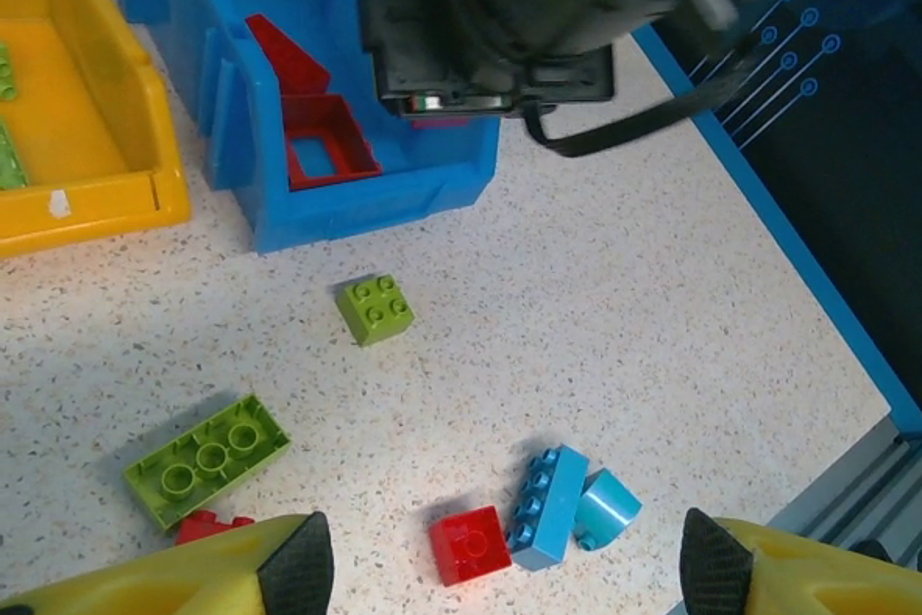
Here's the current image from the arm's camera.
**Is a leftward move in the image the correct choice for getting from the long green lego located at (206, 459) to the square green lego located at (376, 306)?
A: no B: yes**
A: no

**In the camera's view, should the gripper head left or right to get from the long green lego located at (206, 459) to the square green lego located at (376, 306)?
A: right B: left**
A: right

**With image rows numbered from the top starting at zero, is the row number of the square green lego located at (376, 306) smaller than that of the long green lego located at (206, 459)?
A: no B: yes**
B: yes

